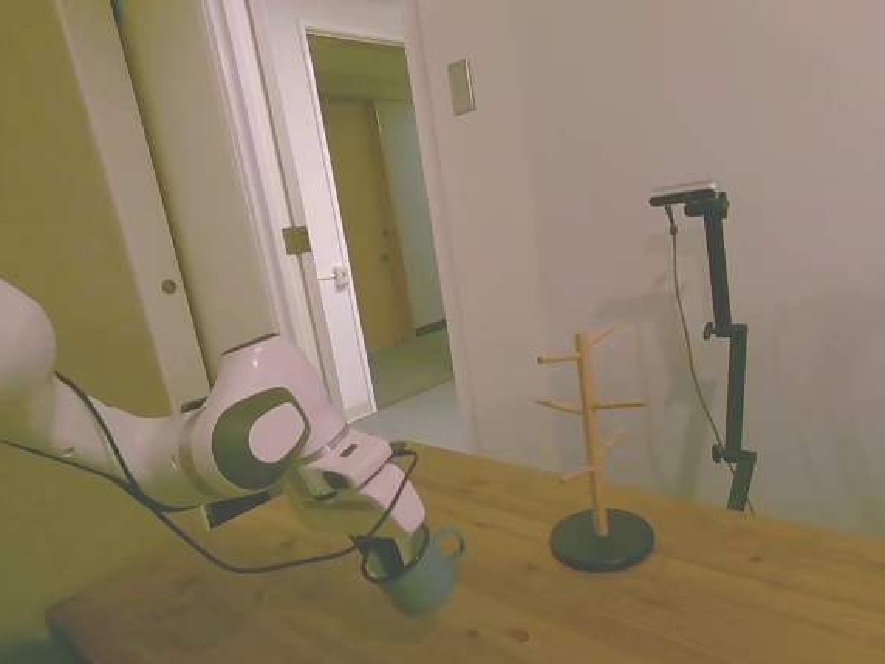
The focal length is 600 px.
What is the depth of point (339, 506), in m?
0.699
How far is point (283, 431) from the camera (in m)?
0.586
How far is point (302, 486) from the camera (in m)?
0.662
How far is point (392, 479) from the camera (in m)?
0.650
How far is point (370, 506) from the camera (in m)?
0.663
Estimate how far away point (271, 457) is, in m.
0.570
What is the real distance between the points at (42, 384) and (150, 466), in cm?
16.5
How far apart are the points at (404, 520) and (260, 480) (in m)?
0.159
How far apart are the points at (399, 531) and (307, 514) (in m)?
0.162
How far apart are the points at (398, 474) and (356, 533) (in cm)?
12.4
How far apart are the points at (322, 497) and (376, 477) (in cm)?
8.1
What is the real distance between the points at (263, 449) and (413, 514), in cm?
17.9
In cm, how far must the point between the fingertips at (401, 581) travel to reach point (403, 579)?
0.9
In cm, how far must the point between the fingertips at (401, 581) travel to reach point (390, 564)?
4.0
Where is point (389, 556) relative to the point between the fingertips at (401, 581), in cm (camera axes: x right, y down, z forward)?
-1.1, -4.0, -2.9
